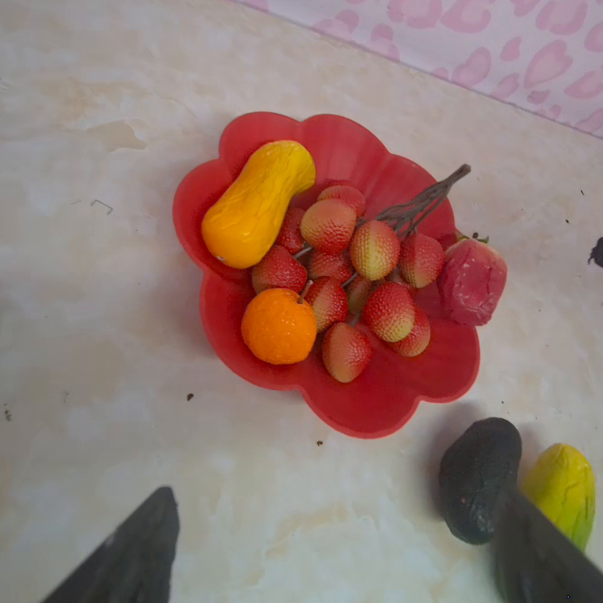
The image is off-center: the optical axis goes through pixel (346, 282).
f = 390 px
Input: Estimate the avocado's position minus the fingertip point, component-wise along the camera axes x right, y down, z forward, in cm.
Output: (9.8, 6.6, 16.9)
